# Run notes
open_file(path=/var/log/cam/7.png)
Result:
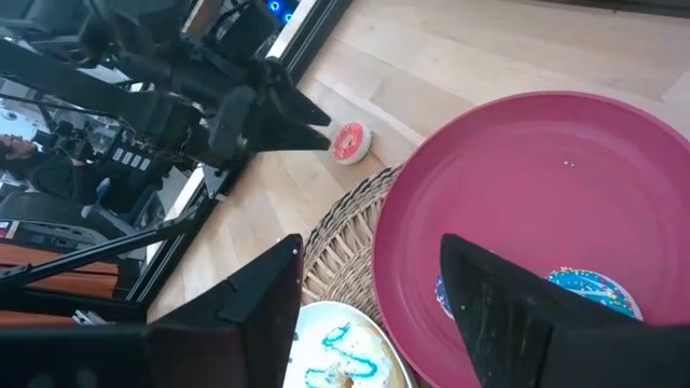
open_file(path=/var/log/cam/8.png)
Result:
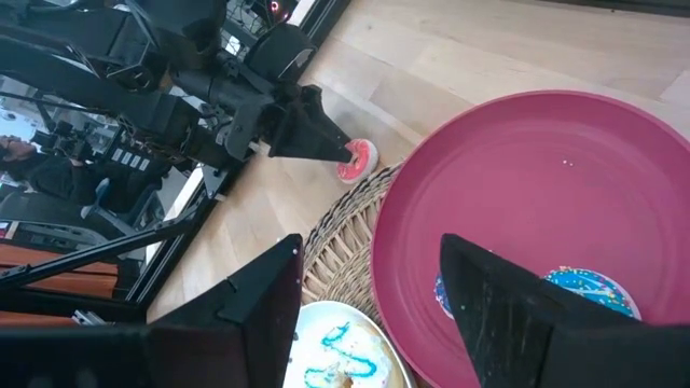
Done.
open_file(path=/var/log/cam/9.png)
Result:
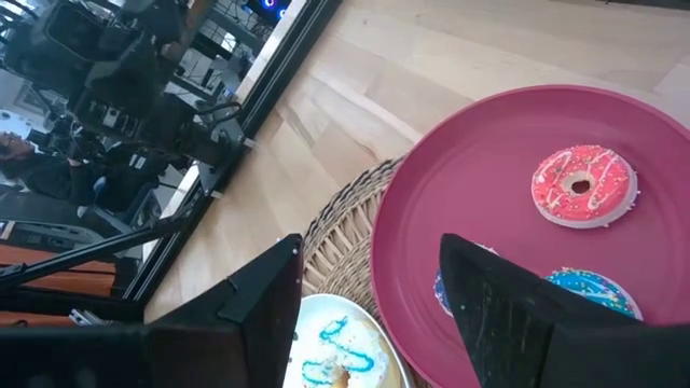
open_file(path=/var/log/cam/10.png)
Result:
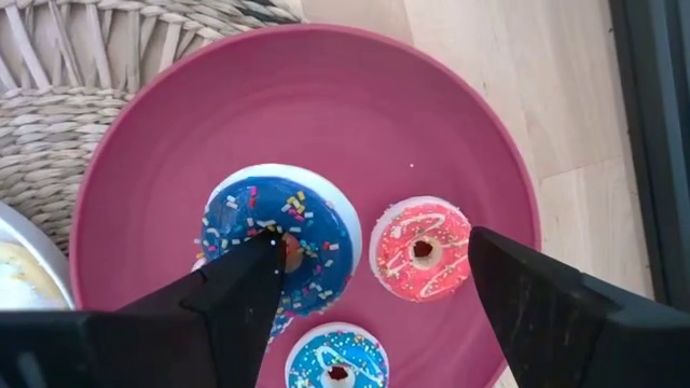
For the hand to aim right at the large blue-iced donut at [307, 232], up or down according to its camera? up
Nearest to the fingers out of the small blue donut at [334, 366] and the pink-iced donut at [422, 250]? the pink-iced donut
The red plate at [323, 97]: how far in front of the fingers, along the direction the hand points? around 6.5 cm
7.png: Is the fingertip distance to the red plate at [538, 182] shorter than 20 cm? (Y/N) Y
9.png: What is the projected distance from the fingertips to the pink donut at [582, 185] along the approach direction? around 9.0 cm
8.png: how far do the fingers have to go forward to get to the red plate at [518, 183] around 13.1 cm
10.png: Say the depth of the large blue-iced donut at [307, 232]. around 9.8 cm
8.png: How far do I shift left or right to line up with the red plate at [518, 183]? right: 10.6 cm
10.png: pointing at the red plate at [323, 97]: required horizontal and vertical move left: 2.1 cm and up: 4.1 cm
